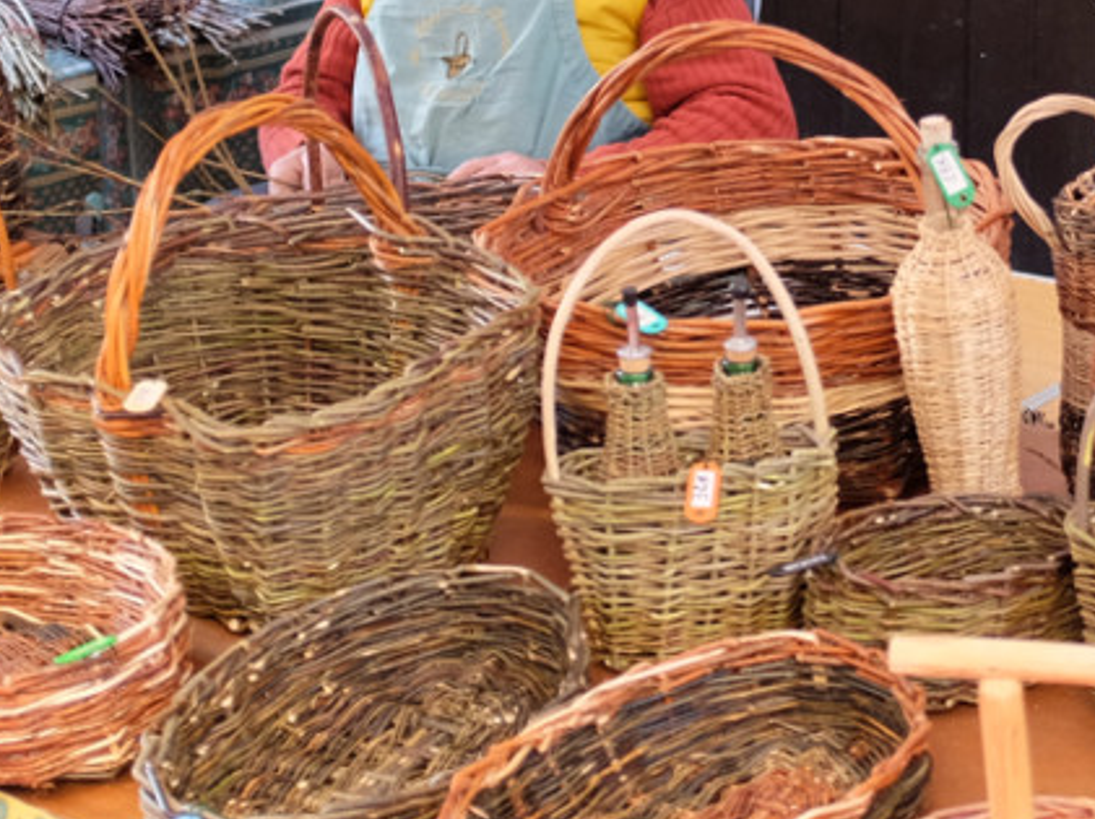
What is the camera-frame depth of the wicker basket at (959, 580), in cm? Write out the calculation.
Edge pixels: (804, 578), (1072, 569)
True size parallel to the image plane ≈ 22.4 cm
Apparent size = √((1072 − 804)² + (578 − 569)²) = 268 px
Focal length ≈ 2250 px
Depth = focal length × true size ÷ apparent size = 2250 × 22.4 ÷ 268 = 188.1 cm
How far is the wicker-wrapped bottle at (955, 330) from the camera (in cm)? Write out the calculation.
Edge pixels: (930, 116), (976, 496)
True size parallel to the image plane ≈ 34.2 cm
Apparent size = √((976 − 930)² + (496 − 116)²) = 383 px
Depth = focal length × true size ÷ apparent size = 2250 × 34.2 ÷ 383 = 200.9 cm
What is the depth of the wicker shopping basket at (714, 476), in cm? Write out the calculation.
Edge pixels: (688, 210), (688, 650)
True size parallel to the image plane ≈ 36.4 cm
Apparent size = 650 − 210 = 440 px
Depth = focal length × true size ÷ apparent size = 2250 × 36.4 ÷ 440 = 186.1 cm
